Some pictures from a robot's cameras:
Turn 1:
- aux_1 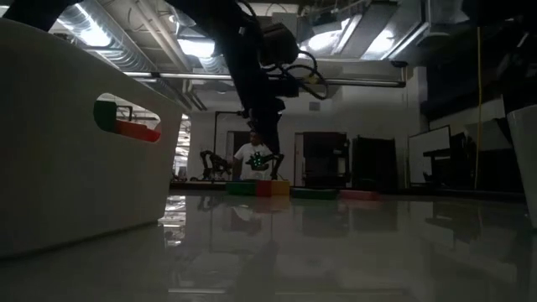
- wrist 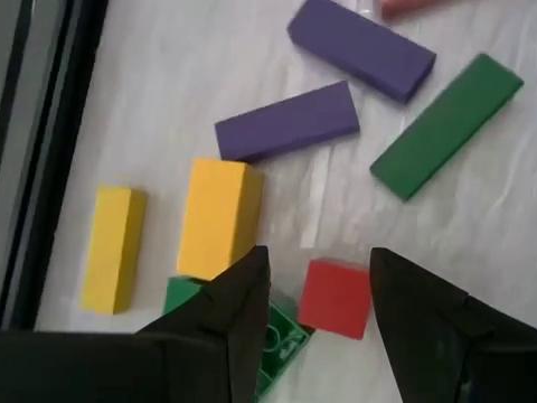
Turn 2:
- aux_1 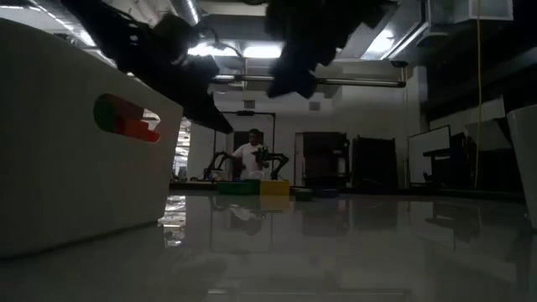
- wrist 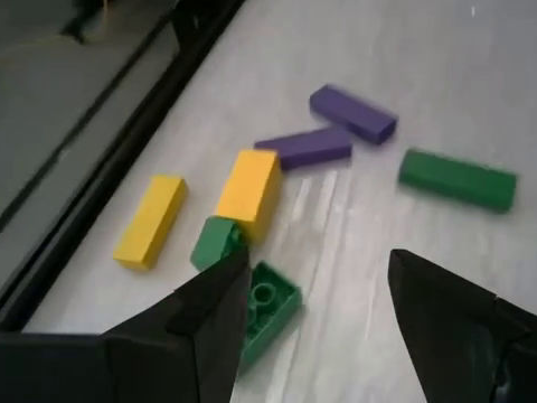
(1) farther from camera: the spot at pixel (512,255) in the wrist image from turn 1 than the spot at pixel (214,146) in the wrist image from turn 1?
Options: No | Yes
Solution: No
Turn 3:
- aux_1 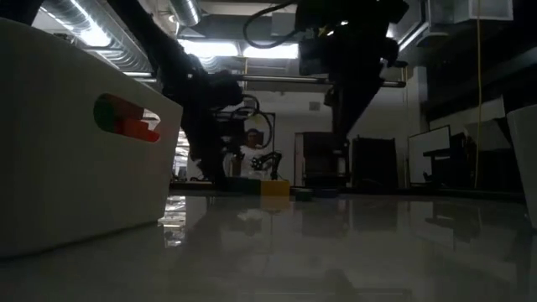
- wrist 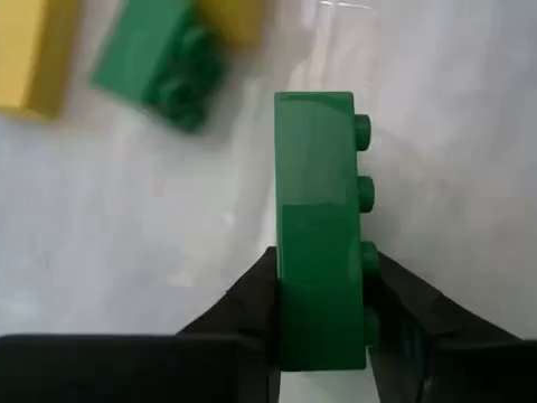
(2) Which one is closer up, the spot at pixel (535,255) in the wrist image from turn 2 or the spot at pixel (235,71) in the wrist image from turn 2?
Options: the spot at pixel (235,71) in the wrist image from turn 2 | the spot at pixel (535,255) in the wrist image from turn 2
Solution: the spot at pixel (535,255) in the wrist image from turn 2
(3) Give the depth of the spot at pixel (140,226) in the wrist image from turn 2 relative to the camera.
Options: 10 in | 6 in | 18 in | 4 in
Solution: 10 in
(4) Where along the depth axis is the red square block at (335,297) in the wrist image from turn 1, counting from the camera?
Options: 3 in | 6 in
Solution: 6 in
